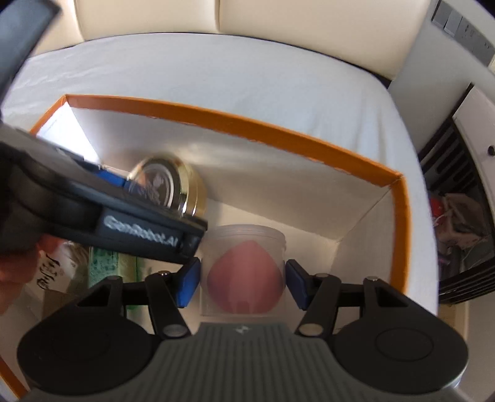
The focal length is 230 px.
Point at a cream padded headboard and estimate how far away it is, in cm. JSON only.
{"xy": [370, 34], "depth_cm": 34.8}
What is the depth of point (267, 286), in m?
0.116
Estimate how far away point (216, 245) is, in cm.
12.3
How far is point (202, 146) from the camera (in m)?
0.164
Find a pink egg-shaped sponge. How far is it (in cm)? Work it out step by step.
Location: (244, 282)
Edges: (219, 307), (273, 259)
Span in pixels = sqrt((273 - 219)^2 + (307 - 259)^2) = 72 px
True span: about 3.8 cm
Depth = focal length * true span / span in pixels = 230 * 3.8 / 72 = 12.1 cm
